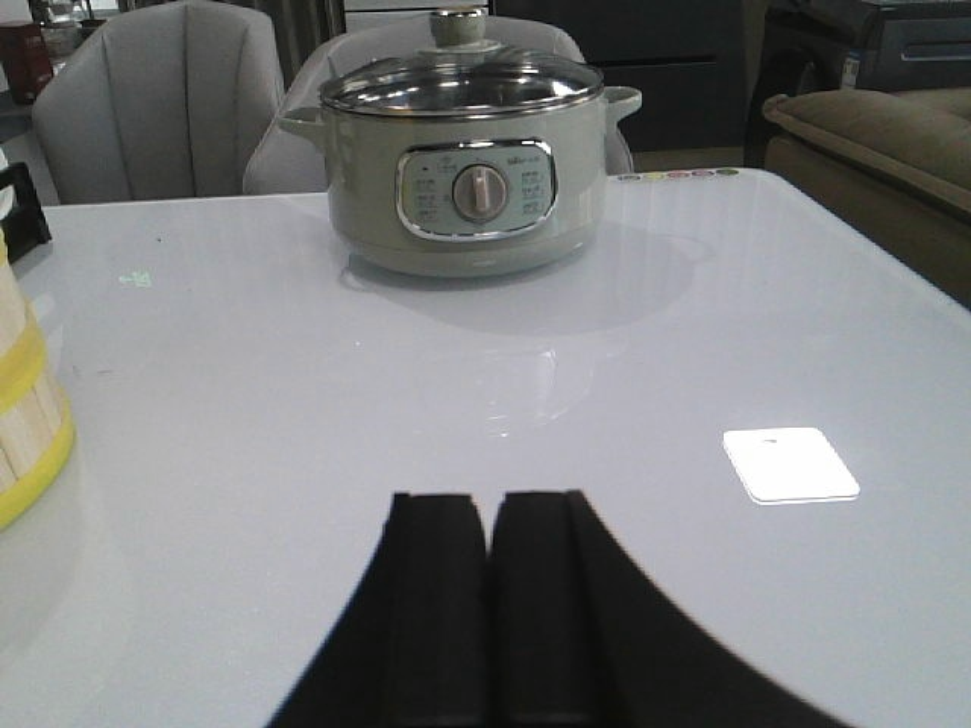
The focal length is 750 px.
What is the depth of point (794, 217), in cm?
72.8
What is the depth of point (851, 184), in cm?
138.9
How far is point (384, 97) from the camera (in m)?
0.62
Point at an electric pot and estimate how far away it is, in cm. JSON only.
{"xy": [463, 147], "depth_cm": 54.0}
